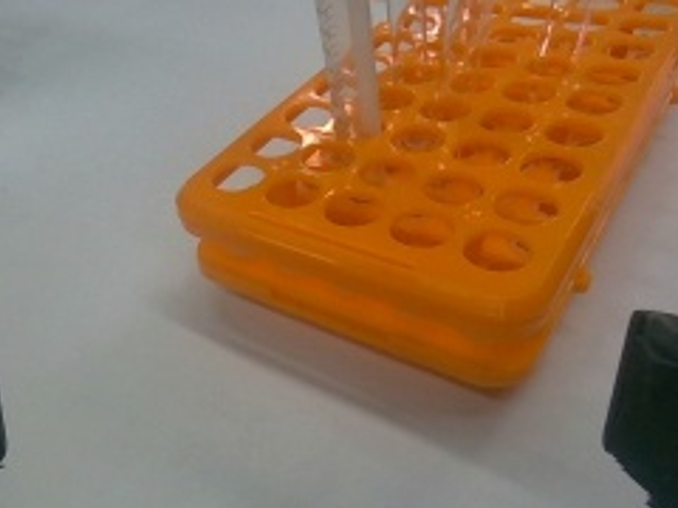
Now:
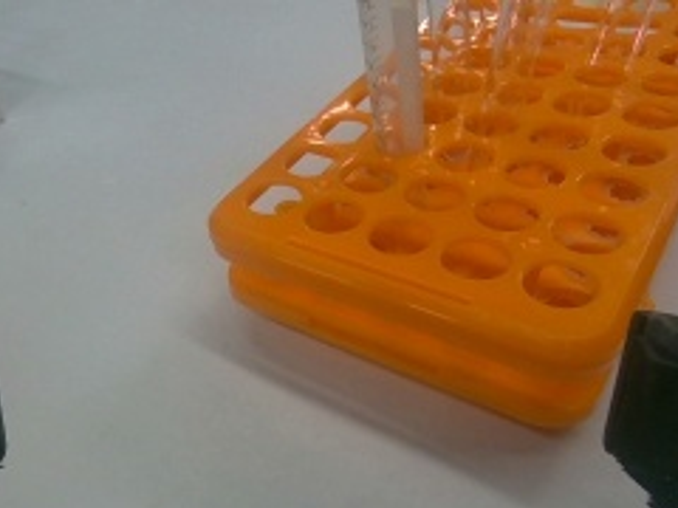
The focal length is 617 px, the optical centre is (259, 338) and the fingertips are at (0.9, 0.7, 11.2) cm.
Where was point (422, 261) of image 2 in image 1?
[372, 231]
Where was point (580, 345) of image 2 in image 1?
[513, 305]
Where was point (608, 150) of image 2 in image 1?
[550, 133]
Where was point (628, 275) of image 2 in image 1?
[561, 241]
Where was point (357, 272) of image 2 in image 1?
[312, 242]
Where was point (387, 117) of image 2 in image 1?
[347, 104]
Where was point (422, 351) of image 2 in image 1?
[374, 318]
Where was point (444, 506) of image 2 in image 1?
[394, 462]
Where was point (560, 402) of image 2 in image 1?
[500, 362]
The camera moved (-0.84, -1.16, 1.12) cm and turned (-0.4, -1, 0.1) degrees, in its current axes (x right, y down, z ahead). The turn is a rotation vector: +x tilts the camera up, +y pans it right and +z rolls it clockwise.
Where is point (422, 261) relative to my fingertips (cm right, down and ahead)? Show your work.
In image 1: (372, 231)
Lens distortion: small
Without the rotation = (372, 231) rotated by (0.4, 1, -0.1) degrees = (383, 226)
Shift in x = 383 - 422 = -39 px
Pixels from centre = 383 - 259 = 124 px
Depth = (focal length × move right - pixels from centre × move ahead) / shift = (617 × (-0.84) - 124 × 1.12) / (-39) = (-518.28 - 138.88) / (-39) = -657.16 / (-39) = 16.9 cm
Right of the camera = (x - centre x) × depth / focal length = (422 - 259) × 16.9 / 617 = 4.5 cm
Down from the camera = (y - centre y) × depth / focal length = (261 - 338) × 16.9 / 617 = -2.1 cm
From the fingertips = (right, down, depth) - fingertips = (4.5, -2.1, 16.9) - (0.9, 0.7, 11.2) = (3.6, -2.8, 5.7) cm
Between the fingers? no
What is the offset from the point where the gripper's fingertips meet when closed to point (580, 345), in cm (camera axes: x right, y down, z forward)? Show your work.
In image 1: (513, 305)
Lens distortion: small
Without the rotation = (513, 305) rotated by (0.4, 1, -0.1) degrees = (526, 300)
Shift in x = 526 - 580 = -54 px
Pixels from centre = 526 - 259 = 267 px
Depth = (focal length × move right - pixels from centre × move ahead) / shift = (617 × (-0.84) - 267 × 1.12) / (-54) = (-518.28 - 299.04) / (-54) = -817.32 / (-54) = 15.1 cm
Right of the camera = (x - centre x) × depth / focal length = (580 - 259) × 15.1 / 617 = 7.9 cm
Down from the camera = (y - centre y) × depth / focal length = (345 - 338) × 15.1 / 617 = 0.2 cm
From the fingertips = (right, down, depth) - fingertips = (7.9, 0.2, 15.1) - (0.9, 0.7, 11.2) = (7.0, -0.5, 3.9) cm
Between the fingers? no
